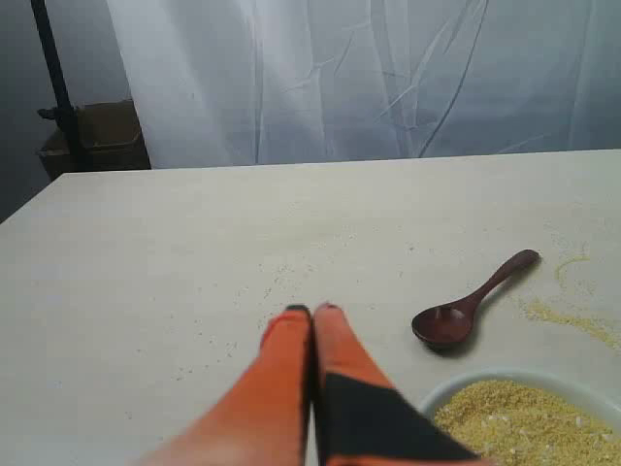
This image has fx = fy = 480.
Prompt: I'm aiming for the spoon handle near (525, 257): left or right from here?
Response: right

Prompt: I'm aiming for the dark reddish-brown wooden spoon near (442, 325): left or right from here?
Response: right

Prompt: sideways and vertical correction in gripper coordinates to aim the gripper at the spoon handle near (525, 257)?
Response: 19.9 cm right, then 12.5 cm down

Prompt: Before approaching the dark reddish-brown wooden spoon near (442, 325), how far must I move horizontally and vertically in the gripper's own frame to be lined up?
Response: 10.2 cm right, then 14.2 cm down

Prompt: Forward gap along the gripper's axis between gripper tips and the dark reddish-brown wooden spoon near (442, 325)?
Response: roughly 21.7 cm

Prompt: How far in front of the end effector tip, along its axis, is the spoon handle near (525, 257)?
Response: roughly 30.3 cm

